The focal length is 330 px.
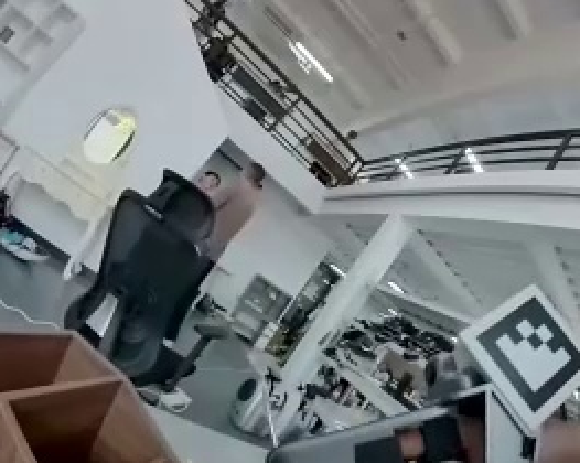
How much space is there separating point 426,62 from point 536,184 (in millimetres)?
4176

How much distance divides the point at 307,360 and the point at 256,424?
2.893 feet

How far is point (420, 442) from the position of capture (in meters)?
0.140

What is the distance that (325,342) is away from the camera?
3.146 meters

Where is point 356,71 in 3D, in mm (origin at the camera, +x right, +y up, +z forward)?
(1016, 2910, 6096)

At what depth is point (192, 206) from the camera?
1386 mm

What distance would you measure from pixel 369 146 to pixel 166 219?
542.1 centimetres

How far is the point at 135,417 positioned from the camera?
20.4 cm

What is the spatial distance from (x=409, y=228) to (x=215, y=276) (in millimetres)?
3362

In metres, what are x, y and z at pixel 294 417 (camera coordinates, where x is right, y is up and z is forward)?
(-0.044, -1.473, 2.485)

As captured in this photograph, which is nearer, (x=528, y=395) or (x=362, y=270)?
(x=528, y=395)

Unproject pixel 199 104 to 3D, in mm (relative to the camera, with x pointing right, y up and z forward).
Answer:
(-989, 1351, 3843)

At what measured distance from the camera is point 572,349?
13.1 centimetres

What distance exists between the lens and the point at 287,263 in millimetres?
5732

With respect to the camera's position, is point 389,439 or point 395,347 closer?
point 389,439

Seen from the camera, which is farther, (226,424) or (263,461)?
(226,424)

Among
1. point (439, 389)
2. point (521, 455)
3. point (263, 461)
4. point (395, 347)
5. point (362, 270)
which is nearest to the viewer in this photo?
point (521, 455)

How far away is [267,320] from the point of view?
5.504 m

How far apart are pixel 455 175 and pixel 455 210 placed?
42.0cm

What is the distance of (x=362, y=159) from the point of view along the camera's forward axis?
5976 mm

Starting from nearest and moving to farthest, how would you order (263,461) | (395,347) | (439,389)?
(439,389)
(263,461)
(395,347)

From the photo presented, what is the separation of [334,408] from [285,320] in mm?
2660

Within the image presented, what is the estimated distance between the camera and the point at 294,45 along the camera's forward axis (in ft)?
19.674
